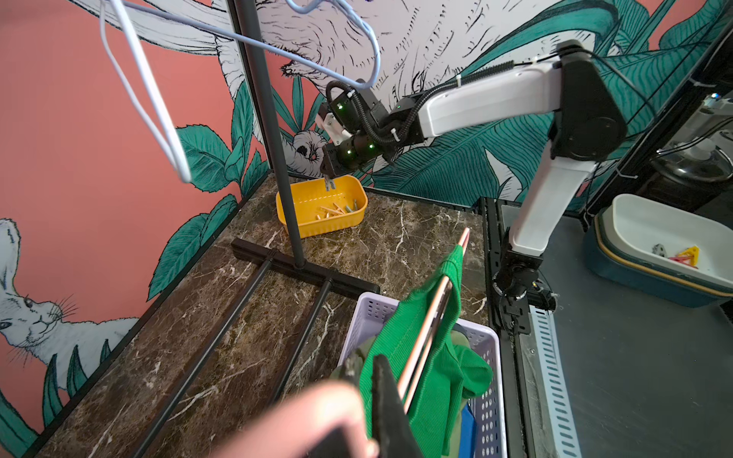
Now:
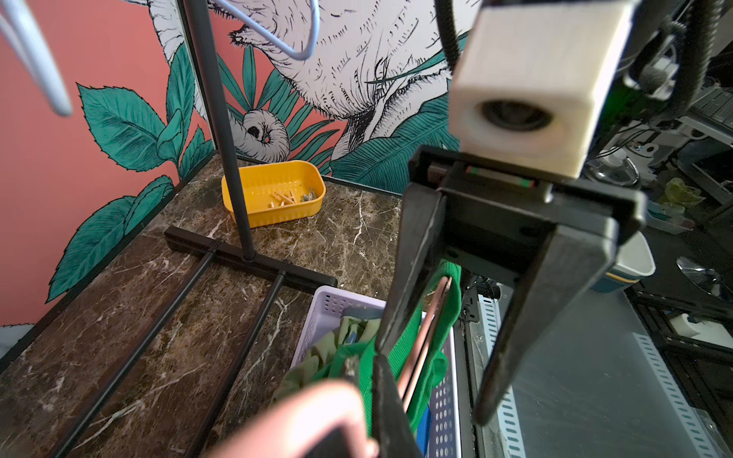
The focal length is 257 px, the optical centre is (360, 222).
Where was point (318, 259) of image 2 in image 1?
[362, 267]
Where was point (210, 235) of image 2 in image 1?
[267, 245]
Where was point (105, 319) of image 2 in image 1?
[187, 316]
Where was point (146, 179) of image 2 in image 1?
[216, 198]
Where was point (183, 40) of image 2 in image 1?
[244, 78]
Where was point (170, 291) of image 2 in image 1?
[236, 294]
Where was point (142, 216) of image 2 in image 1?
[214, 230]
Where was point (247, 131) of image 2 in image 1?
[297, 150]
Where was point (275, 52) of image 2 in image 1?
[319, 78]
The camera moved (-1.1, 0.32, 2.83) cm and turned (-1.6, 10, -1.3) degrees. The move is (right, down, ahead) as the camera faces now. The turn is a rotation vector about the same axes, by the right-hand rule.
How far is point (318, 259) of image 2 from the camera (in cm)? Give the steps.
Match in image 1: (362, 267)
Lens distortion: small
Without the rotation = (362, 267) rotated by (1.6, -10, 1.3) degrees = (316, 260)
Disparity in x = 316 - 318 = -2 px, too small to triangulate
Depth: about 61.2 cm
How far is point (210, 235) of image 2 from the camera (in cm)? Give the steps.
Match in image 1: (267, 245)
Lens distortion: small
Without the rotation = (267, 245) rotated by (1.6, -10, 1.3) degrees = (212, 237)
Disparity in x = 212 - 210 = 2 px, too small to triangulate
Depth: about 60.9 cm
